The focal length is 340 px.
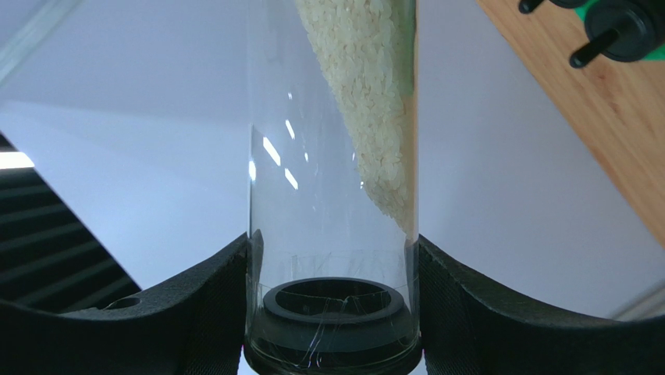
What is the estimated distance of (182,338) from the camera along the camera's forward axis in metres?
0.067

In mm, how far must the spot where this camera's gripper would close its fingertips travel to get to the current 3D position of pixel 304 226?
33

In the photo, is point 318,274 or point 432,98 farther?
point 432,98

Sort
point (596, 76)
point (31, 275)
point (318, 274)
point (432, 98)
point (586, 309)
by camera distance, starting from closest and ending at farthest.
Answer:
point (318, 274) → point (596, 76) → point (432, 98) → point (586, 309) → point (31, 275)

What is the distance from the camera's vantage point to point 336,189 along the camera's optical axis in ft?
0.387

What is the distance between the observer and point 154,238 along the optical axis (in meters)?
0.687

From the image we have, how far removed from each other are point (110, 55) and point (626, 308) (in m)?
1.125

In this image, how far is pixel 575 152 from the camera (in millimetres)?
651

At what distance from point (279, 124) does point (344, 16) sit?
41 mm

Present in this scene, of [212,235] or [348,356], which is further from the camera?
[212,235]

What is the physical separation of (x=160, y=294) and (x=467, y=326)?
0.229 ft

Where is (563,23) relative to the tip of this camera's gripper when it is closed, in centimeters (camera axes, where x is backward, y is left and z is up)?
(-33.3, -32.7, 26.1)

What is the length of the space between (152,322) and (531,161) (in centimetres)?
73.4

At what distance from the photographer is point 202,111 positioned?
2.104 feet

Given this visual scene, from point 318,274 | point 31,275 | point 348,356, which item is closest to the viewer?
point 348,356

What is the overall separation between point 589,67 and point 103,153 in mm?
868

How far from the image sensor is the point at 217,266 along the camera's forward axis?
95mm

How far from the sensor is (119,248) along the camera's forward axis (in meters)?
0.698

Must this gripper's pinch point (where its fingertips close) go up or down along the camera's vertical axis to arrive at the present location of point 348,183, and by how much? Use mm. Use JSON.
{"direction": "up", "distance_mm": 21}

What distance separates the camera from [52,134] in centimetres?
66.9

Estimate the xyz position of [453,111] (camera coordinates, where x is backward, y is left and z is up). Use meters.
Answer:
(-0.651, -0.224, 0.154)

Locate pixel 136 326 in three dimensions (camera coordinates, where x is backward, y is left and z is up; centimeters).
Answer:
(-5.2, 3.2, -2.1)

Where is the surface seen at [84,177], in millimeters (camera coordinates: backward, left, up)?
(-678, 515, 26)

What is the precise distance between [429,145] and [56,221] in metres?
1.491

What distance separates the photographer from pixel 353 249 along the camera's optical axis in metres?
0.118

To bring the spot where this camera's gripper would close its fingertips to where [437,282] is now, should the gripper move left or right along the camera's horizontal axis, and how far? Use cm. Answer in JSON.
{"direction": "right", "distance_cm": 3.1}

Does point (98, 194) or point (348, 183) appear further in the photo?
point (98, 194)
